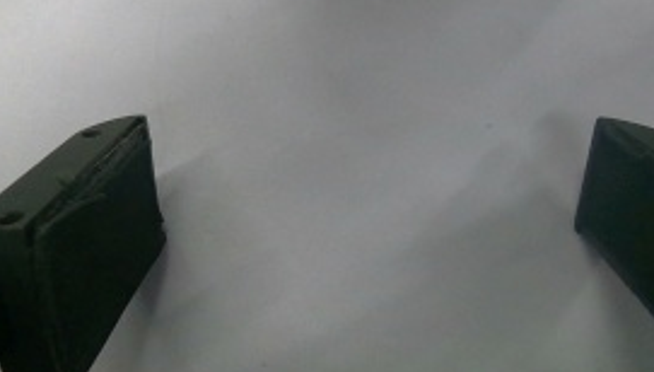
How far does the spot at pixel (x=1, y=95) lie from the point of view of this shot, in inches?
That's 4.4 in.

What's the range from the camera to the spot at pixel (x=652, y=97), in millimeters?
It's roughly 112 mm from the lens.

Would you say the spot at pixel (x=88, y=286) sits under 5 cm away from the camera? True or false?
False

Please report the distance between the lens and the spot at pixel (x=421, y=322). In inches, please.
I'd say 3.7 in.

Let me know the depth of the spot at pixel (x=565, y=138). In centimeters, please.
The camera is 10.9 cm from the spot at pixel (x=565, y=138).

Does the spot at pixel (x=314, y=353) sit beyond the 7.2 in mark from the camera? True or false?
False

